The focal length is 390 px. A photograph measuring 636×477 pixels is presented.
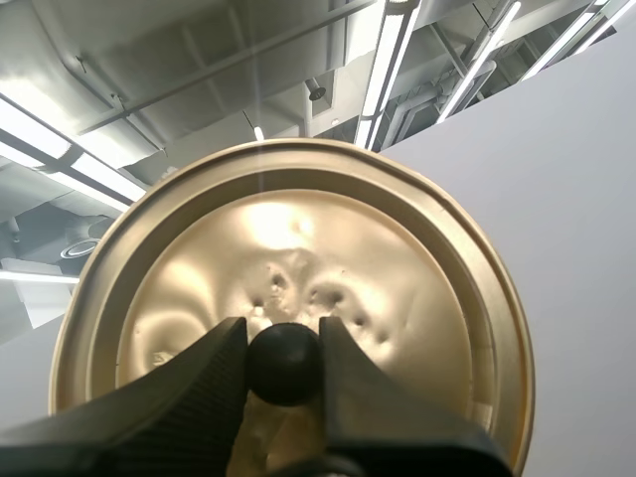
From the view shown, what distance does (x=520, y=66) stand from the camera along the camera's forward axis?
11.273 ft

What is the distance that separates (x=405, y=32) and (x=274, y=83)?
28.63 inches

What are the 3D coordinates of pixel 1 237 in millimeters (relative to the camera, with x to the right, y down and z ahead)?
(-1853, 7, 2189)

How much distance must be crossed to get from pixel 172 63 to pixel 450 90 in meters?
2.413

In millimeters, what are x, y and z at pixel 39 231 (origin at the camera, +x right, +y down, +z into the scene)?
(-1726, -29, 2307)

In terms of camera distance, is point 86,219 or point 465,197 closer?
point 465,197

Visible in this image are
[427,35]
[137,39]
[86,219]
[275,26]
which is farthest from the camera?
[427,35]

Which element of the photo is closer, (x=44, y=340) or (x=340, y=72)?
(x=44, y=340)

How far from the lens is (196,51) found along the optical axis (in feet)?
5.174

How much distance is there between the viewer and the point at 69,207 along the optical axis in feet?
7.601

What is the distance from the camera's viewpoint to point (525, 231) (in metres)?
0.368

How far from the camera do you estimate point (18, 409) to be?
0.350 metres

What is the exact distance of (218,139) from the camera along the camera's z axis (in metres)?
2.425

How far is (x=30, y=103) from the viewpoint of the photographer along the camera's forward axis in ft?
4.698

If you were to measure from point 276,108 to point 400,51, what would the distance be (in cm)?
91.3

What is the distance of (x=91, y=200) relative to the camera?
226.7 centimetres

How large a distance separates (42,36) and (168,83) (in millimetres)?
486

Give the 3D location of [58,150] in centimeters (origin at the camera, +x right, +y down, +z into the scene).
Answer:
(-102.9, -32.9, 147.3)

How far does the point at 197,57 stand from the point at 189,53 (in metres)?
0.040

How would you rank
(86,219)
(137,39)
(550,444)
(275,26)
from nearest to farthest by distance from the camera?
(550,444) → (137,39) → (275,26) → (86,219)

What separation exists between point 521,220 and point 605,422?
0.656 feet

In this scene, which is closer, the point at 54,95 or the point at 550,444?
the point at 550,444

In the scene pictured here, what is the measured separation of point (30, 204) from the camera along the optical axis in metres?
2.089
